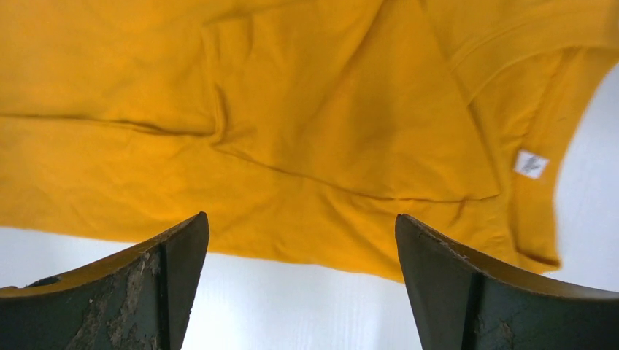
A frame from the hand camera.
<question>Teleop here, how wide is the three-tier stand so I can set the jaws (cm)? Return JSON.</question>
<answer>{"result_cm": null}</answer>
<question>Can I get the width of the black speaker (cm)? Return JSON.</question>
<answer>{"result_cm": null}</answer>
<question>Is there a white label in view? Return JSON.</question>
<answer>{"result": true}</answer>
